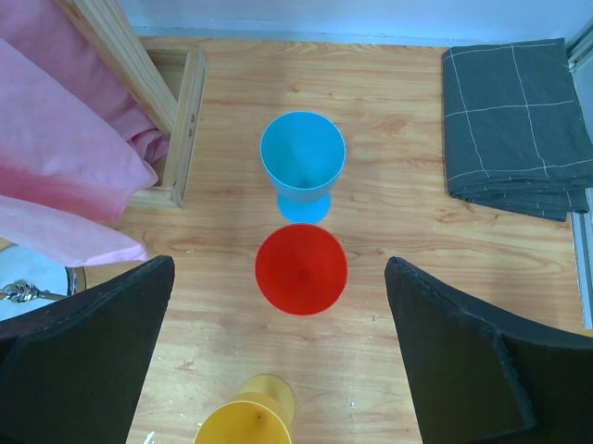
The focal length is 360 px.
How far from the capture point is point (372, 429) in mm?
435

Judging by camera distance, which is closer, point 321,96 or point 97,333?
point 97,333

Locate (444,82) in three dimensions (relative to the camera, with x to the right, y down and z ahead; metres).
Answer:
(0.227, -0.207, 0.541)

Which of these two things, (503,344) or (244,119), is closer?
(503,344)

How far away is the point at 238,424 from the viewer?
324mm

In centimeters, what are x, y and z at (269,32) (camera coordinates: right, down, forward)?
(-4.0, -30.3, 58.1)

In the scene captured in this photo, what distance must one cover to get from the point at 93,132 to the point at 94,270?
0.893ft

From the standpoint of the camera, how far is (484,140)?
0.500m

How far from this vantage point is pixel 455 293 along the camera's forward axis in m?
0.103

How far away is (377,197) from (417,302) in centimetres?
40.4

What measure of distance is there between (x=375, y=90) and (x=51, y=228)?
0.467 m

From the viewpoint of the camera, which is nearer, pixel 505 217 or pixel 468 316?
pixel 468 316

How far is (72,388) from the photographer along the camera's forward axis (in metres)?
0.084

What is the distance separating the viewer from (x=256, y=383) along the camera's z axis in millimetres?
447

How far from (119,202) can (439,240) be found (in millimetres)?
395

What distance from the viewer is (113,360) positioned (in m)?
0.102

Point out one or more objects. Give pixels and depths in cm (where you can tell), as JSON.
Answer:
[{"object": "red glass", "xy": [301, 268]}, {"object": "folded grey cloth", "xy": [514, 125], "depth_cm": 50.3}]

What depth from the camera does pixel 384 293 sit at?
47.5cm
